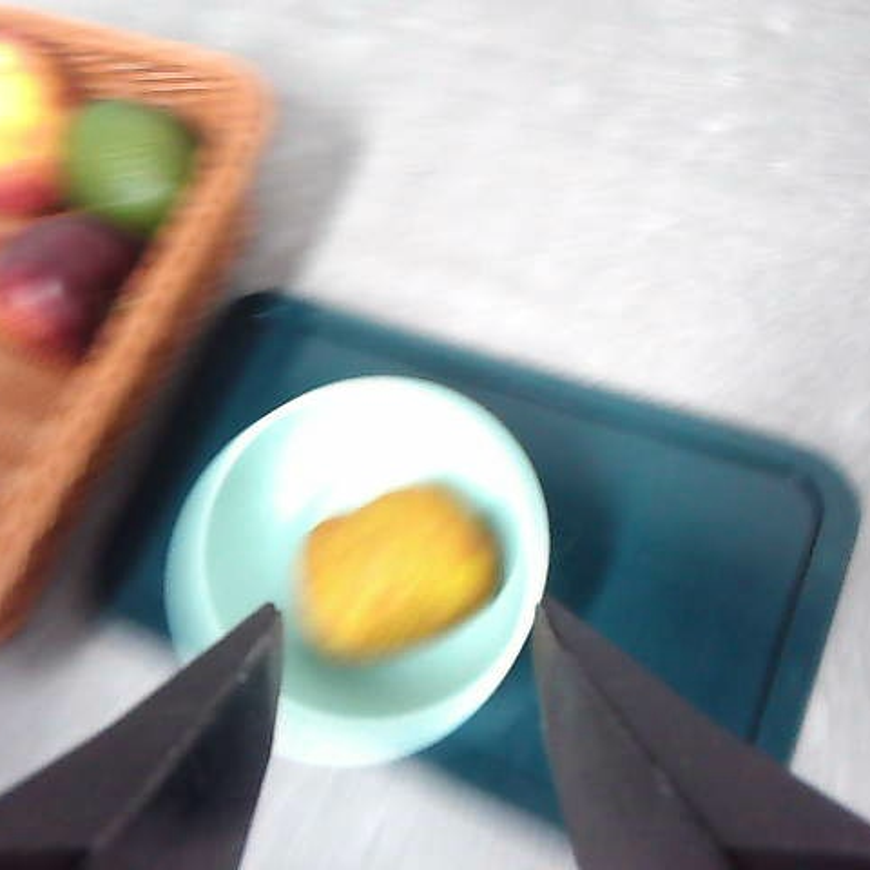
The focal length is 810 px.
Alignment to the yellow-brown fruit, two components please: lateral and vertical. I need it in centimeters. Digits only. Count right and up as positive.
(-11.2, 5.3)
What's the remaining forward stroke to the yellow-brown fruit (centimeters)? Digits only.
24.6
